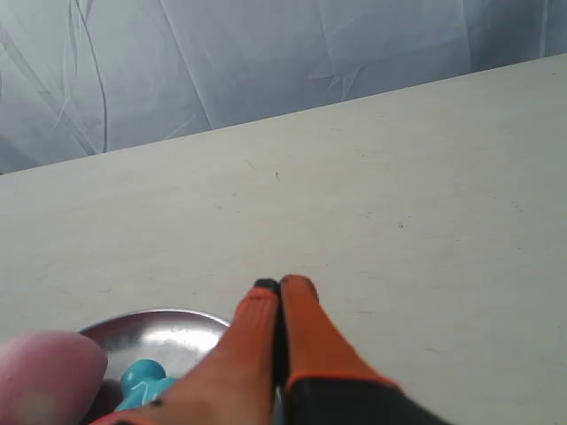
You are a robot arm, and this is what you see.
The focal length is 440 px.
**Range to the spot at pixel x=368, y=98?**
25.8 in

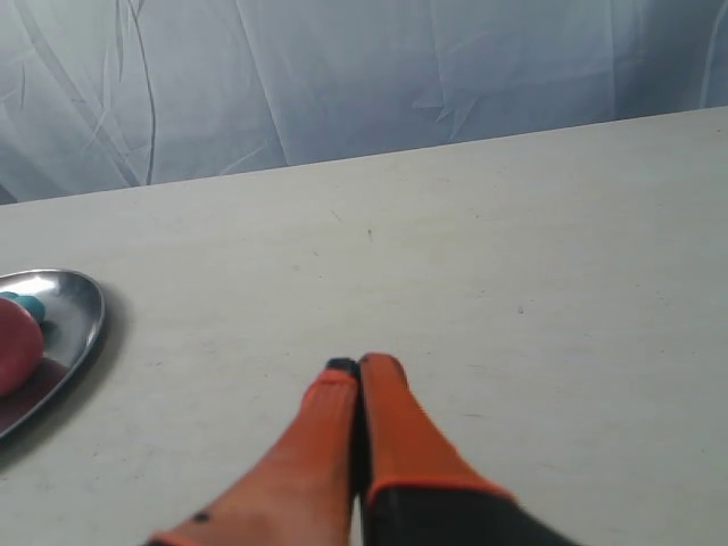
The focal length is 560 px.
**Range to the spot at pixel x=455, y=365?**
15.6 in

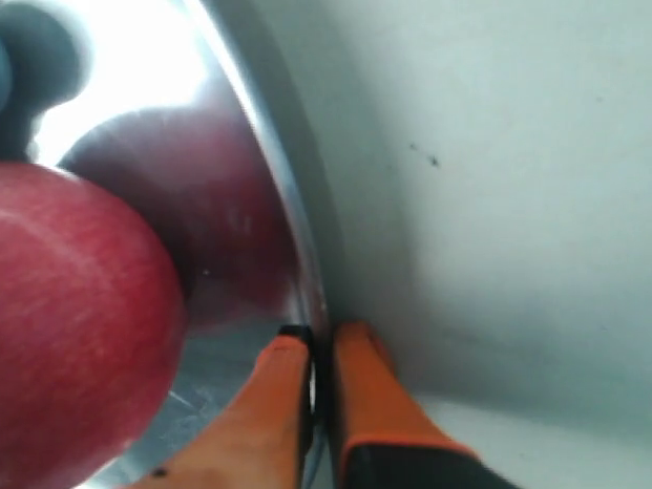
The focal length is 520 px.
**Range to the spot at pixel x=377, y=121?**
4.0 in

